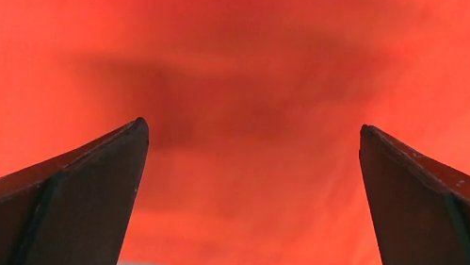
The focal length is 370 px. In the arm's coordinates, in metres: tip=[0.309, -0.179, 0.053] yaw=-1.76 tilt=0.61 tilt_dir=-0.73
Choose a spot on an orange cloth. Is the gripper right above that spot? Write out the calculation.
Orange cloth: pixel (263, 7)
Spot straight below the gripper: (227, 94)
Offset right in the image ≈ 0.017 m
Offset up in the image ≈ 0.043 m
Image right, in the arm's axes = (cos(yaw), sin(yaw)) = (cos(-1.76), sin(-1.76)) = (-0.188, -0.982)
Image up, in the arm's axes = (-sin(yaw), cos(yaw)) = (0.982, -0.188)
Move = offset right × image right + offset up × image up = 0.017 × (-0.188, -0.982) + 0.043 × (0.982, -0.188) = (0.039, -0.025) m
Target = tip + move = (0.309, -0.179) + (0.039, -0.025) = (0.348, -0.204) m
Distance to move = √(0.039² + (-0.025)²) = 0.046 m
Lined up (within 0.02 m)? 0.046 ≥ 0.02, so no
